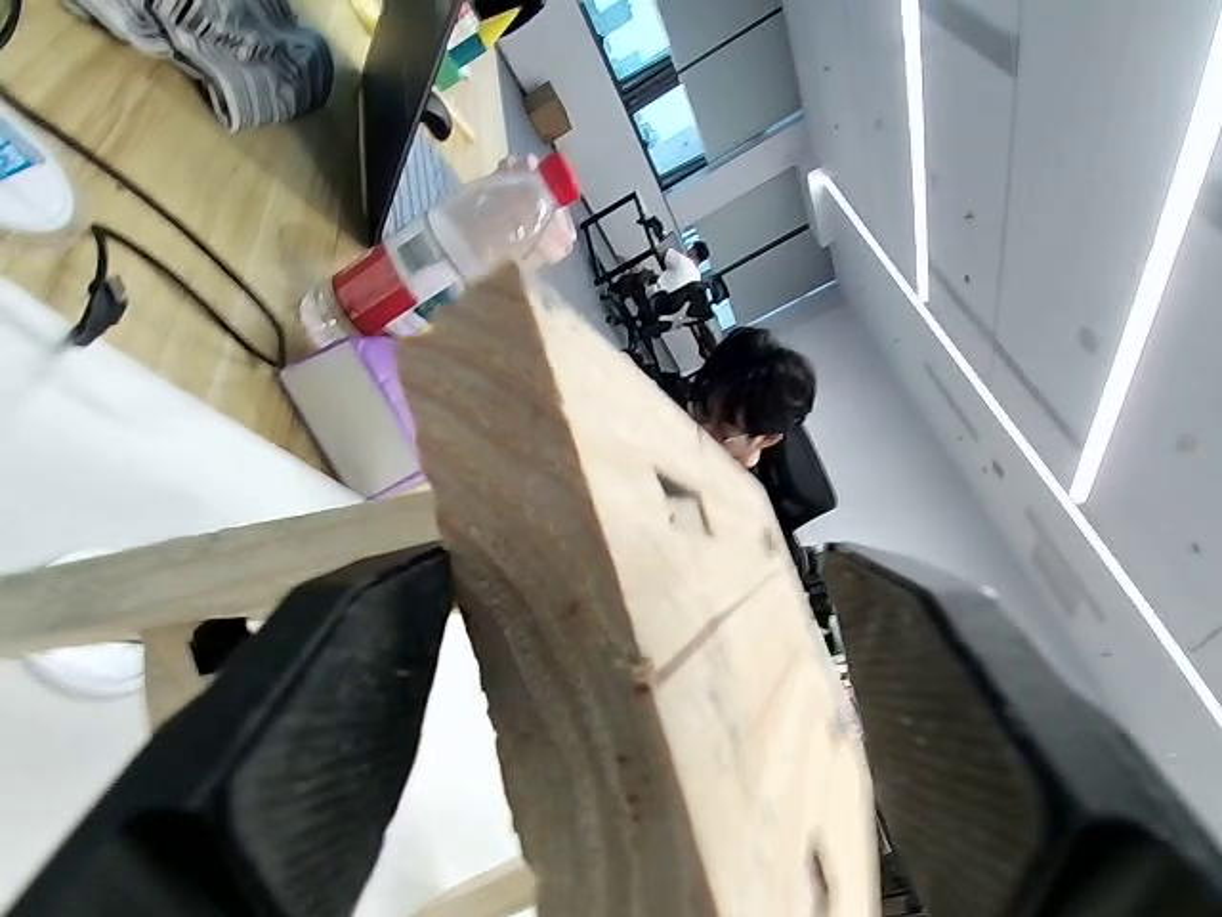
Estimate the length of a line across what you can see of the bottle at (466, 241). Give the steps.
True size ≈ 22.2 cm
Endpoints: (315, 343), (571, 172)
Size in pixels = √((571 - 315)² + (343 - 172)²) = 308 px
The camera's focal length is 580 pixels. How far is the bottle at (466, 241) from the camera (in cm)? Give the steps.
Depth = focal length · true size / size in pixels = 580 · 22.2 / 308 = 41.8 cm
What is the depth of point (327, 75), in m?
0.552
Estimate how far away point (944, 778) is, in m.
0.063
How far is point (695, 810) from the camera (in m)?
0.072
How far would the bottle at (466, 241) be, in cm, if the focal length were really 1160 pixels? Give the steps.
Depth = focal length · true size / size in pixels = 1160 · 22.2 / 308 = 83.6 cm
